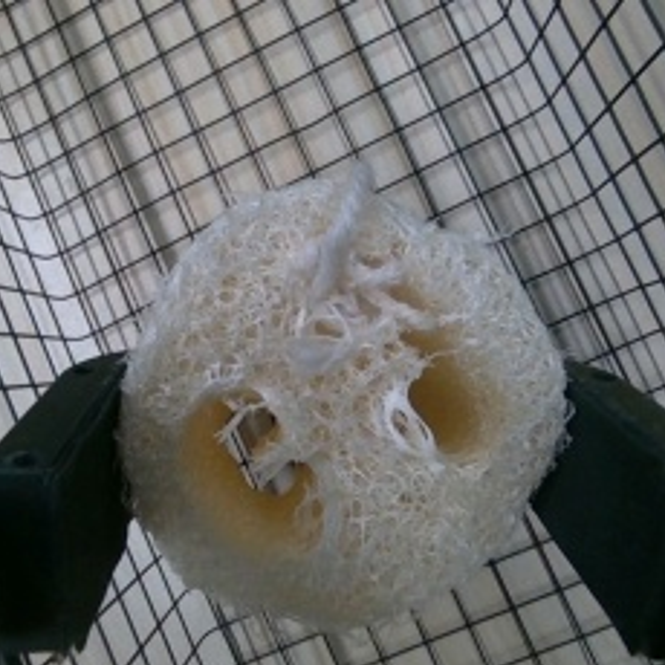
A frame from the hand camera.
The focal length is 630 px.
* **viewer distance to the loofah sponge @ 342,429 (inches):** 3
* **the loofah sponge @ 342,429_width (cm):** 5
